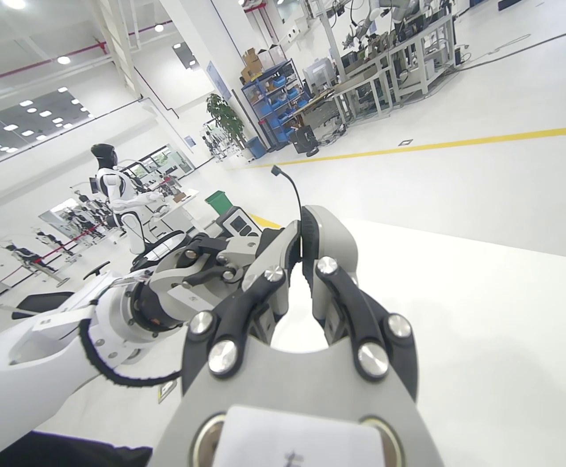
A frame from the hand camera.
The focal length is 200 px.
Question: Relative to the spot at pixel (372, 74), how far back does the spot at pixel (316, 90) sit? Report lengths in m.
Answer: 0.55

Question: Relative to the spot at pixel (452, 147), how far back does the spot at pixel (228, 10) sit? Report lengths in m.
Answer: 2.23

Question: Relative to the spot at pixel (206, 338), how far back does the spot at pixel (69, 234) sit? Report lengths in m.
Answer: 4.78

